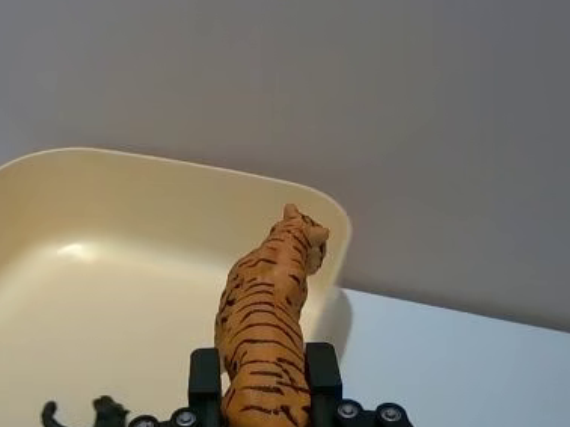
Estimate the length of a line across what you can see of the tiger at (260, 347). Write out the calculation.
True size ≈ 2.6 cm
Edge pixels: (214, 342), (305, 352)
Apparent size = √((305 − 214)² + (352 − 342)²) = 92 px
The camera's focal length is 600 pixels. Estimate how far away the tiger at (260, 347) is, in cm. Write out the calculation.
Distance from the camera = focal length × true size / apparent size = 600 × 2.6 / 92 = 17.0 cm
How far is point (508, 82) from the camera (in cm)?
32.7
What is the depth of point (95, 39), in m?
0.383
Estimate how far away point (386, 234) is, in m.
0.401
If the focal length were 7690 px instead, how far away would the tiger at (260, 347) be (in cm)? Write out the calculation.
Distance from the camera = focal length × true size / apparent size = 7690 × 2.6 / 92 = 217.3 cm
